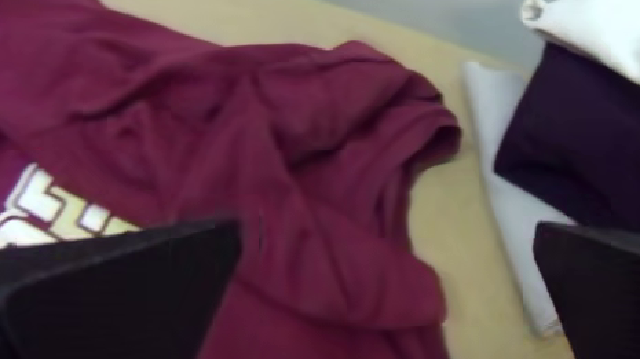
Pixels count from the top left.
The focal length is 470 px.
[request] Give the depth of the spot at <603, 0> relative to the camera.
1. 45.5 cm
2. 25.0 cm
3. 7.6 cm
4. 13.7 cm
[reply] 2.
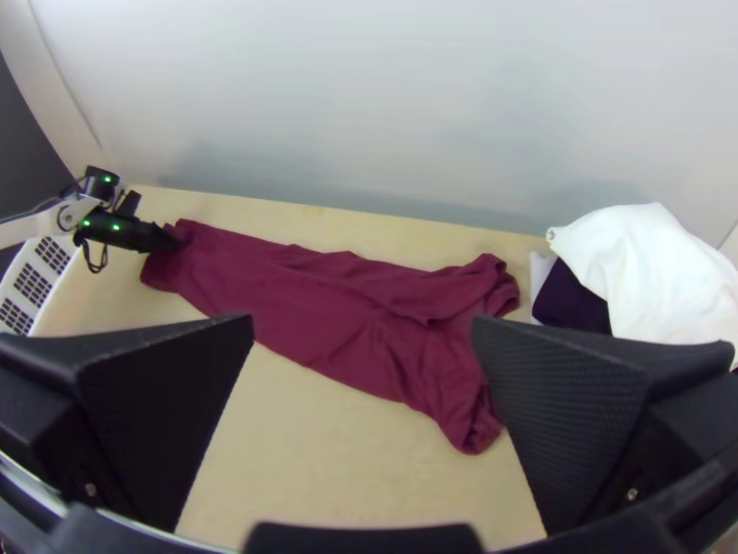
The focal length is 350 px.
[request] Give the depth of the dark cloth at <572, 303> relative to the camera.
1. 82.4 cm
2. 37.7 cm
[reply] 2.
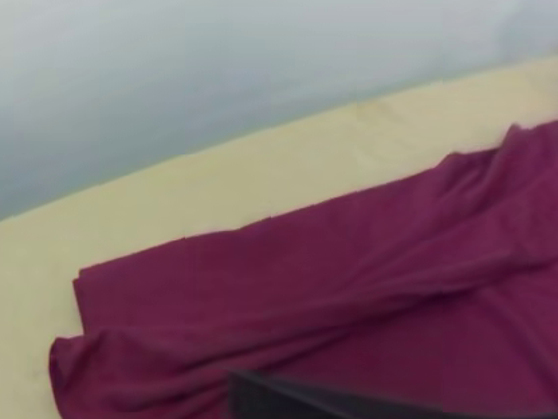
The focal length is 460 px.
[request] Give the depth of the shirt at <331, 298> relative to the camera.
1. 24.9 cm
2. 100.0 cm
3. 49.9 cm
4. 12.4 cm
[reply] 1.
